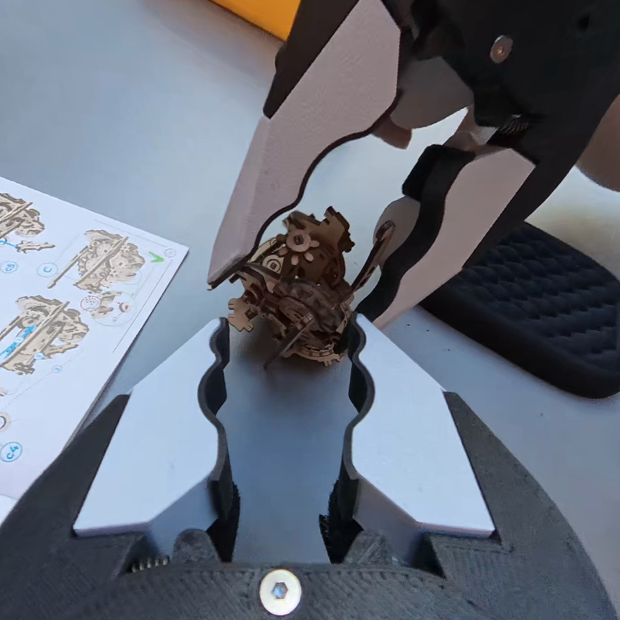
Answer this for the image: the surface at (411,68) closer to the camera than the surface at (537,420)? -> yes
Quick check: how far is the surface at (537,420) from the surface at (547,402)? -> Roughly 0.018 metres in a straight line.
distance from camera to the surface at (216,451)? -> 0.072 metres.
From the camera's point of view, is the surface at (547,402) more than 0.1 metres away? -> yes
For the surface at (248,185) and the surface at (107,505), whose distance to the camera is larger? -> The surface at (248,185), by depth.
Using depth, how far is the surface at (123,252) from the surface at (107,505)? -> About 0.177 metres apart.
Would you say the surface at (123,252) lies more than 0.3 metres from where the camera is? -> no
